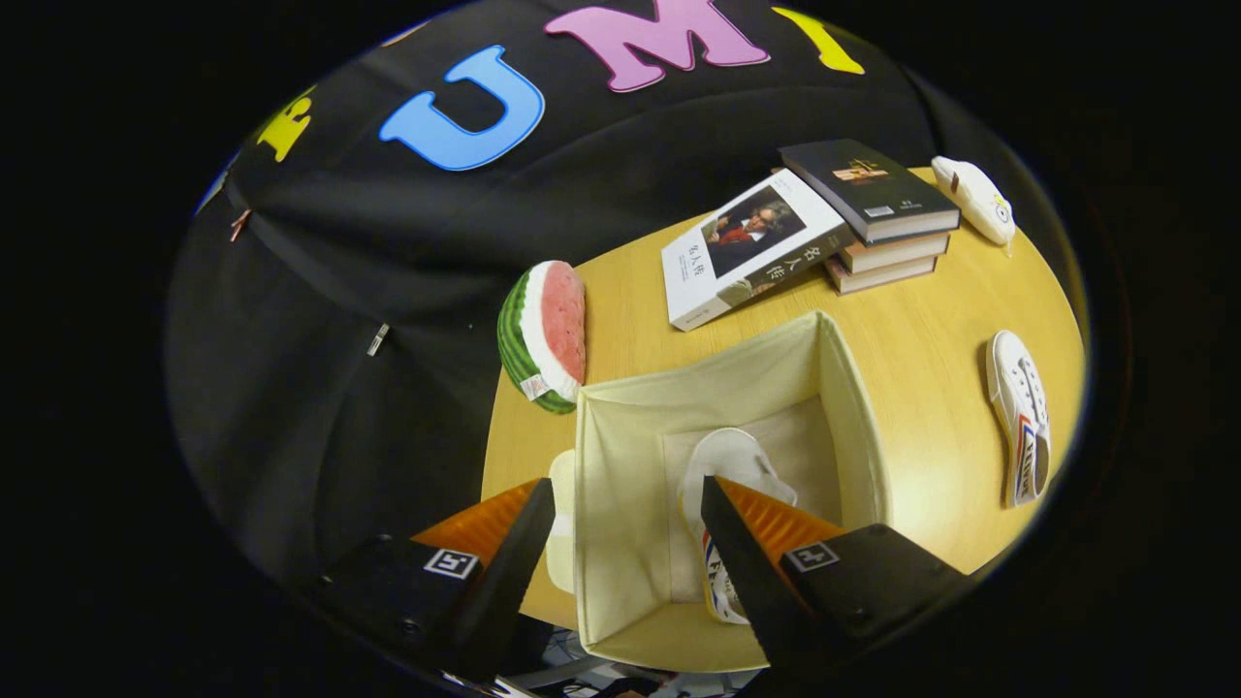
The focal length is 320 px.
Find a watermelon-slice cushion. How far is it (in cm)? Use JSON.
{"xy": [543, 334], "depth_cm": 46.1}
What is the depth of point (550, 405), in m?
0.472
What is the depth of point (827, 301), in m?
0.351
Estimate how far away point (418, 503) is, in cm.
65.9
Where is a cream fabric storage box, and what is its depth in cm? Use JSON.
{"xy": [843, 388], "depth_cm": 17.6}
